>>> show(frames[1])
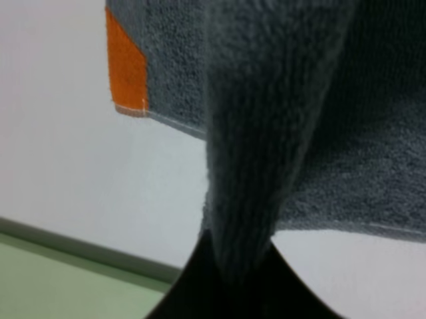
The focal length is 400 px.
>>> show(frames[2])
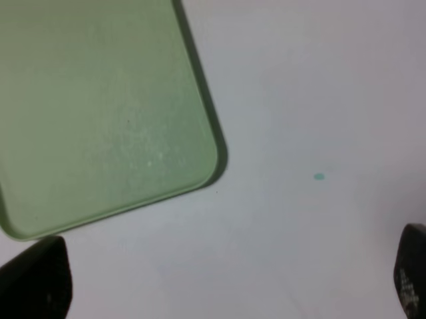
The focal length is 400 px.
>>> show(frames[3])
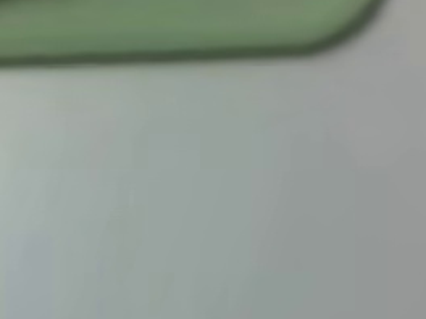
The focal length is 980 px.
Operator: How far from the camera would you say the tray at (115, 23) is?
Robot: 13.8 inches
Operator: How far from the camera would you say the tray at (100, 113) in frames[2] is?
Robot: 16.9 inches
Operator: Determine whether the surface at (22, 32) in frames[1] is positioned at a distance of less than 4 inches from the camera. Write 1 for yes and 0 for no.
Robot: 0
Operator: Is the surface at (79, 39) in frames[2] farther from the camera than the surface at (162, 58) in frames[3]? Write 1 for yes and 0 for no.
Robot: 1
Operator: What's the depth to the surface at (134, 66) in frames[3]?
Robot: 13.8 inches
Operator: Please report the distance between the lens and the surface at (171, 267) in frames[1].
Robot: 10.2 inches
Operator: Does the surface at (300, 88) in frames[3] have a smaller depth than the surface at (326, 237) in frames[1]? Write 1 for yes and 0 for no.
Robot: 0
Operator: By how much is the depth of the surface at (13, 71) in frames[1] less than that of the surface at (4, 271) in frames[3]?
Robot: 4.5 inches
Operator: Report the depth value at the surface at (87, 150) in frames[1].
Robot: 9.4 inches
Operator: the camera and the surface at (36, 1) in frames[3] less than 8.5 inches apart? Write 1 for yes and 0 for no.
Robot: 0
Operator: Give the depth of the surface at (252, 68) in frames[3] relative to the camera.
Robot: 13.9 inches
